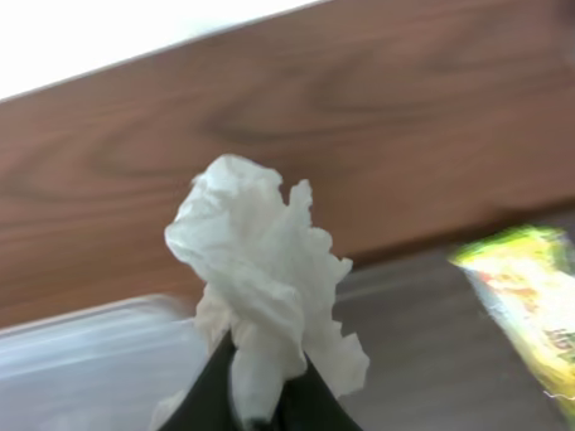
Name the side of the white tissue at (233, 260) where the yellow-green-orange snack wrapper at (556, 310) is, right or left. right
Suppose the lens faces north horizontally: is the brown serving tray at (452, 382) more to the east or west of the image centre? east
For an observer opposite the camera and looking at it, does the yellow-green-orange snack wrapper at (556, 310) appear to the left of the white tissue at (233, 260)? yes
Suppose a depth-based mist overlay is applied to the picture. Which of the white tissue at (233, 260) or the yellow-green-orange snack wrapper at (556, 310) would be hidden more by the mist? the yellow-green-orange snack wrapper
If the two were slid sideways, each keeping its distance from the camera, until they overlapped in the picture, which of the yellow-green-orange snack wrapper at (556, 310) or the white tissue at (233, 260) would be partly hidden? the yellow-green-orange snack wrapper
